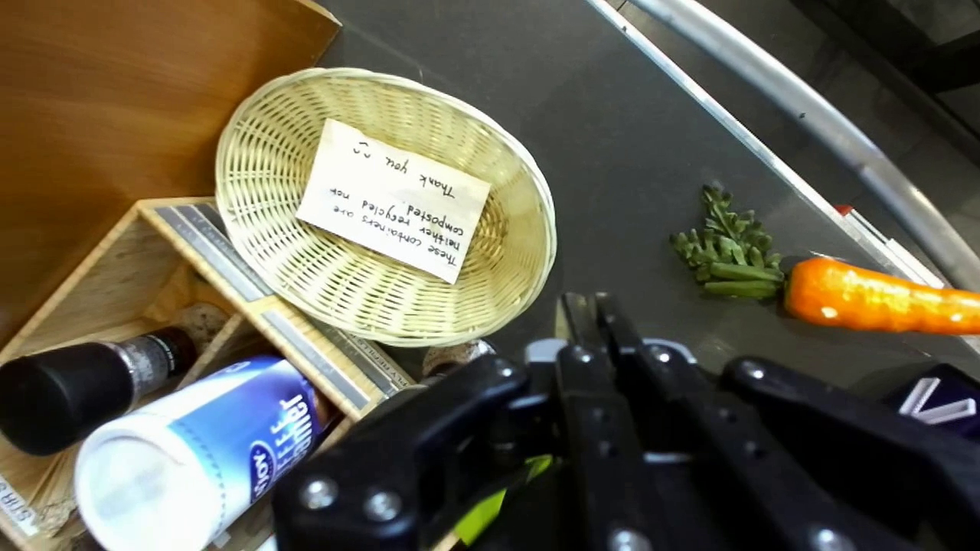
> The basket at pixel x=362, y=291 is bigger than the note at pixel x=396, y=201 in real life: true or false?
true
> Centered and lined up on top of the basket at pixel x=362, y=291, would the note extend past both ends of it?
no
